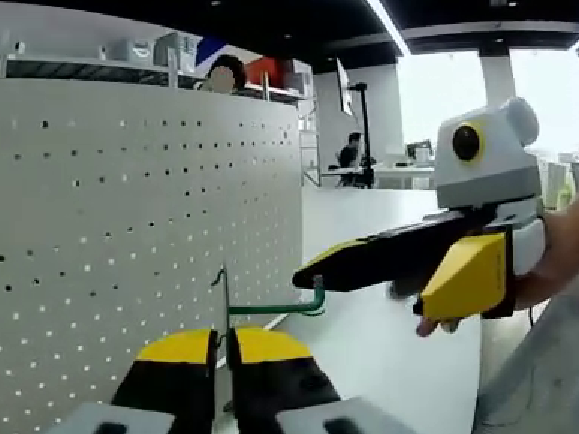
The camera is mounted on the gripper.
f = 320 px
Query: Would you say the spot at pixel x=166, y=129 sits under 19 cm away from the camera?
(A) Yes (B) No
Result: B
